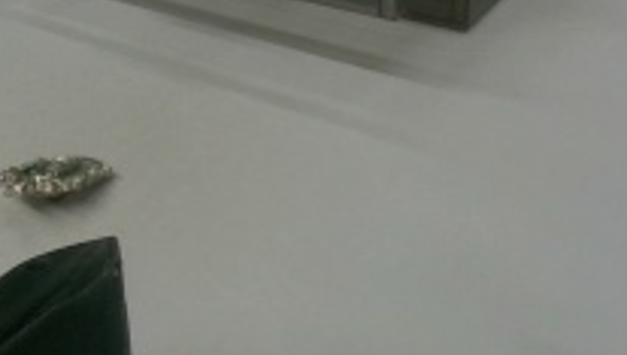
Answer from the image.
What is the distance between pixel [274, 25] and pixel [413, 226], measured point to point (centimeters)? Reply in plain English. Pixel [413, 226] lies at a distance from pixel [274, 25] of about 15.8 cm.
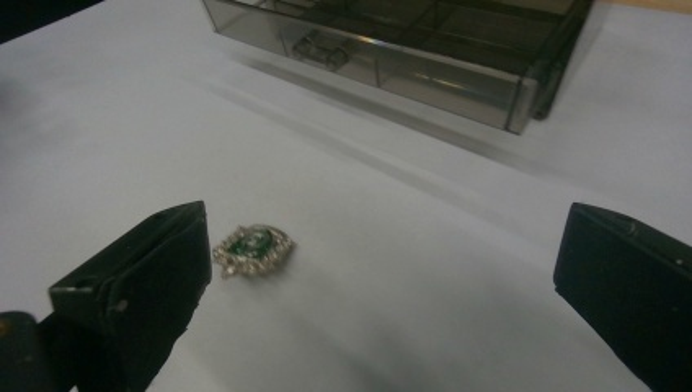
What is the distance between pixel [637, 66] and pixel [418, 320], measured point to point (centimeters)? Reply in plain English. Pixel [418, 320] lies at a distance from pixel [637, 66] of about 23.5 cm.
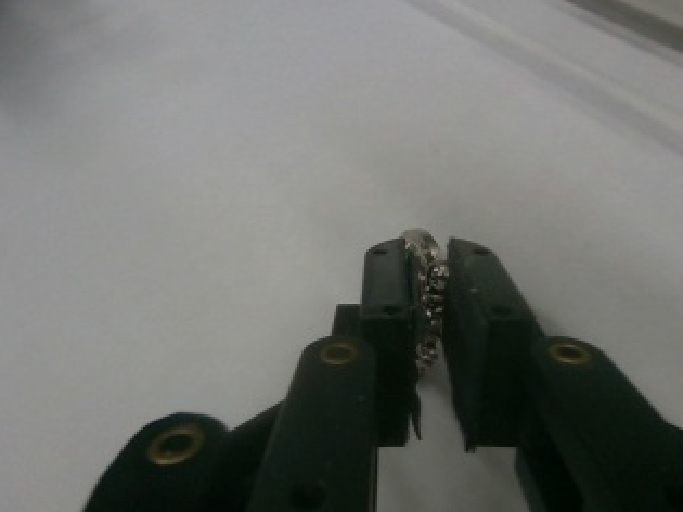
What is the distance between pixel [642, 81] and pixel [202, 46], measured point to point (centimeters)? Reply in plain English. Pixel [202, 46] lies at a distance from pixel [642, 81] of about 18.2 cm.
